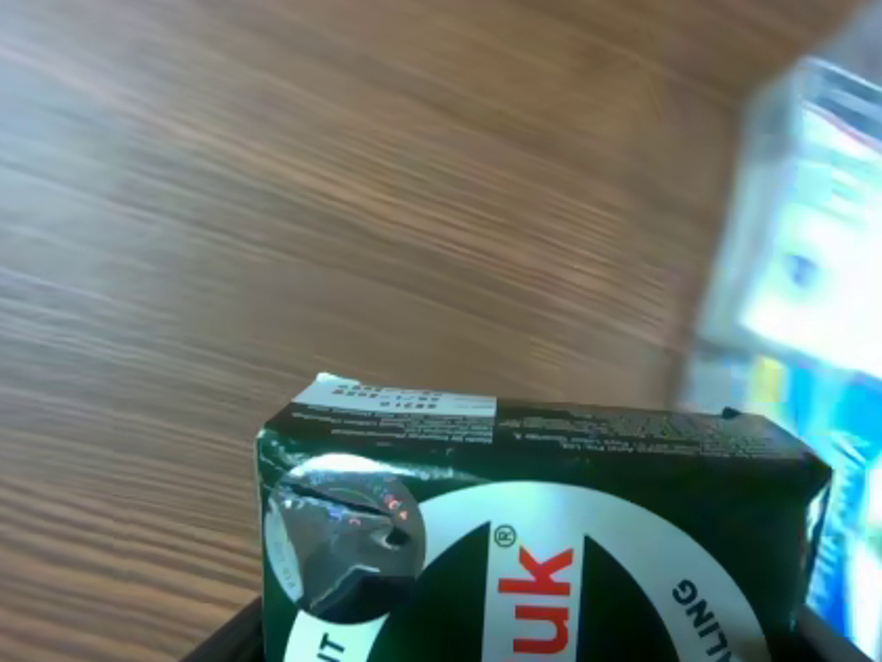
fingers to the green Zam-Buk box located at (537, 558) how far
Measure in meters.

0.029 m

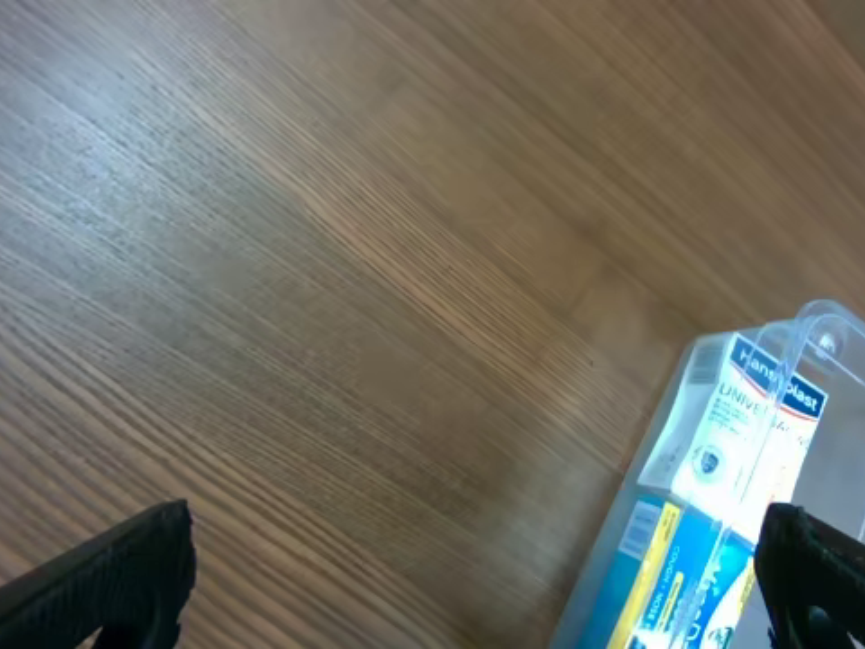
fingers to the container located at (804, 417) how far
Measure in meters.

0.328 m

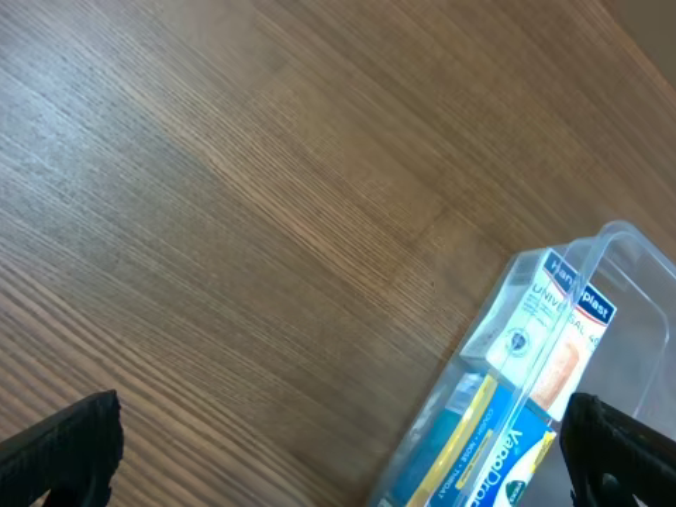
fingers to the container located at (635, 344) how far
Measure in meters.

0.441 m

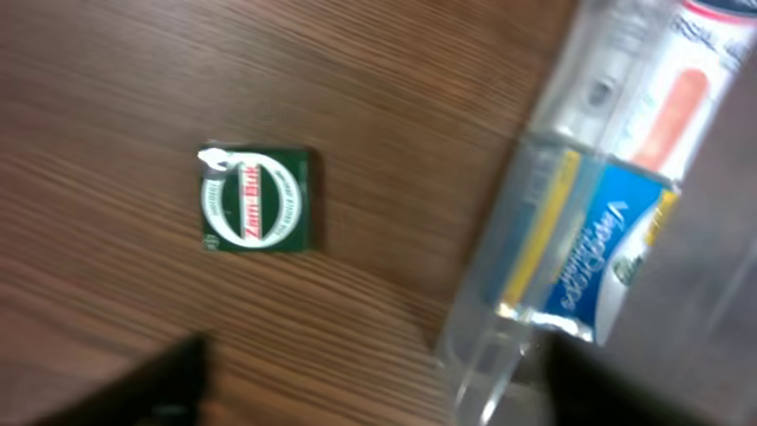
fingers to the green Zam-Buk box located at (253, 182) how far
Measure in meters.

0.151 m

